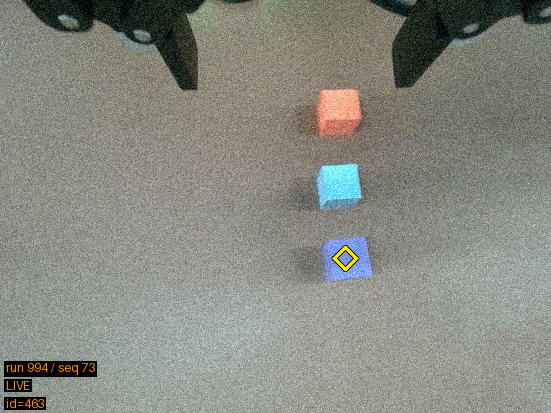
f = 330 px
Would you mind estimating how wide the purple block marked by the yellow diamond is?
2.9 inches

